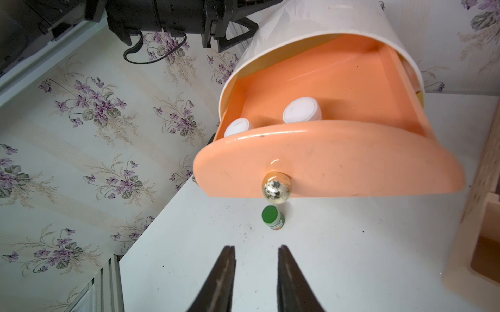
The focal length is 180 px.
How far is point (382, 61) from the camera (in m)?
0.172
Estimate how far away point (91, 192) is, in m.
0.452
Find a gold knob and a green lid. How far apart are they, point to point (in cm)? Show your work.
Gold knob: pixel (276, 183), depth: about 12.5 cm
Green lid: pixel (269, 212), depth: about 31.5 cm
Offset in the image plane: about 7.9 cm
Depth offset = 31.5 - 12.5 = 19.0 cm
Distance = sqrt(offset in the image plane^2 + depth offset^2) = sqrt(7.9^2 + 19.0^2) = 20.6 cm
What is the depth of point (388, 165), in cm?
10.1
